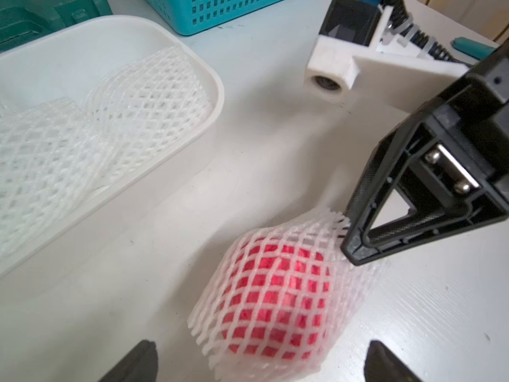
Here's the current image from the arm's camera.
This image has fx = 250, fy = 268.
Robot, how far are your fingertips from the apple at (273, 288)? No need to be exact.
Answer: 4cm
